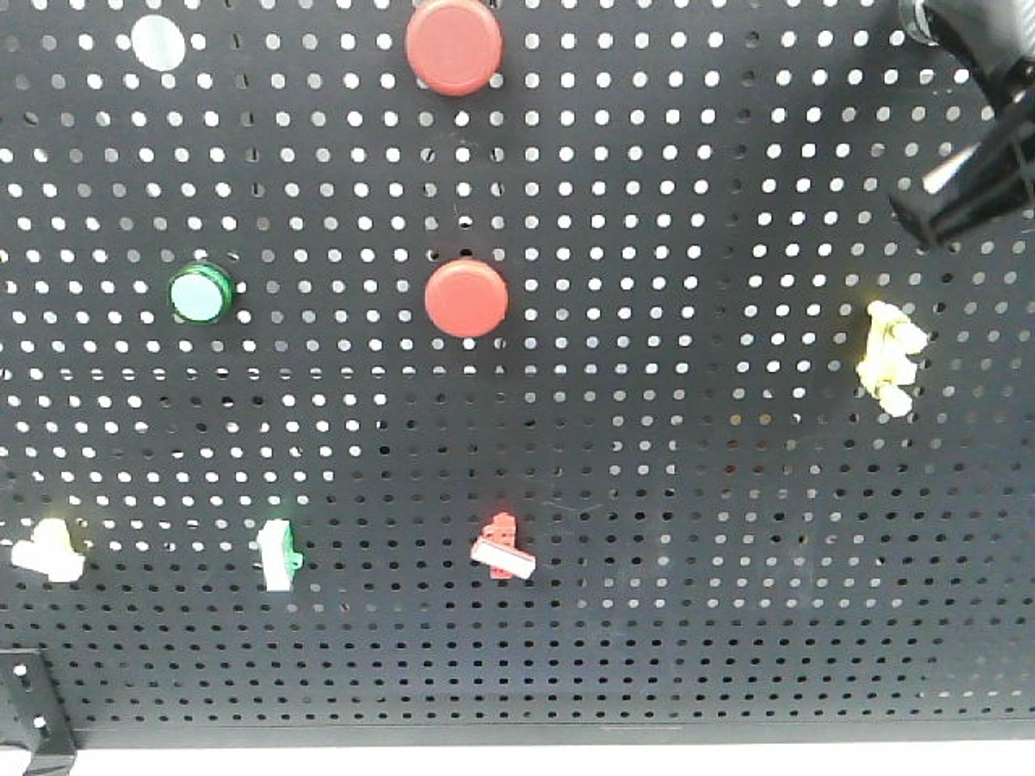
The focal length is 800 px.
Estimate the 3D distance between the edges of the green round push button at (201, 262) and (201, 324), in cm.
2.9
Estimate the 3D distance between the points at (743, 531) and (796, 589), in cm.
5.7
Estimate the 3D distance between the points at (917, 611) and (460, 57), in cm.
41.3
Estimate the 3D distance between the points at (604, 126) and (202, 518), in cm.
30.4
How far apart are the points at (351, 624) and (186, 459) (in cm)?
14.2
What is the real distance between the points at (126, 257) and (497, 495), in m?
0.225
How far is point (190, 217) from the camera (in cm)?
37.5
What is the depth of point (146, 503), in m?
0.447
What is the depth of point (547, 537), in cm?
46.1
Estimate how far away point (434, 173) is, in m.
0.367
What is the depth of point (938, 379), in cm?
42.0
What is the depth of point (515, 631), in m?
0.492
